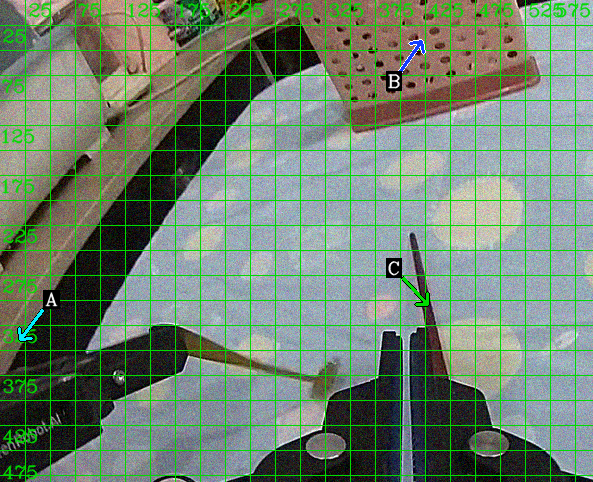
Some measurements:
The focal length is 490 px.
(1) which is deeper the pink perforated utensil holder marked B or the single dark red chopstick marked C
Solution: the pink perforated utensil holder
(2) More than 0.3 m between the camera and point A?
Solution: yes
